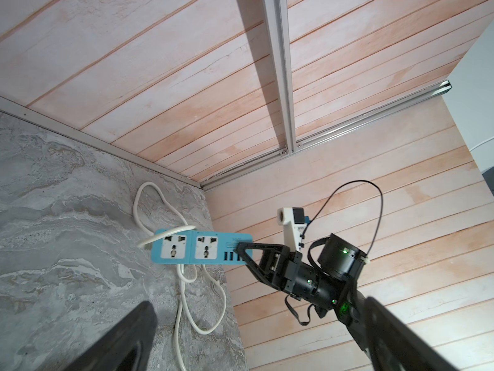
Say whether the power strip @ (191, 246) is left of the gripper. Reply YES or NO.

YES.

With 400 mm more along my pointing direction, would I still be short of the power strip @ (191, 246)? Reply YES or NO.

NO.

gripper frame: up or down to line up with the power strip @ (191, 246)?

Down.

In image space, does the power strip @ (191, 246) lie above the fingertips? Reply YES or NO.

YES.

